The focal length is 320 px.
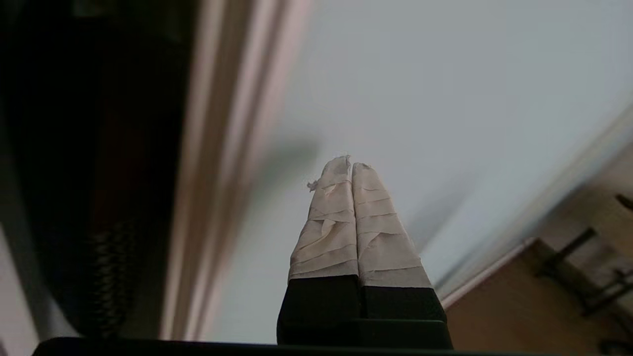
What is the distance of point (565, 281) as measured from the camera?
2.005 metres

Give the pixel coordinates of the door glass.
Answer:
(445, 98)

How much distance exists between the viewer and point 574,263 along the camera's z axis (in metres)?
2.052
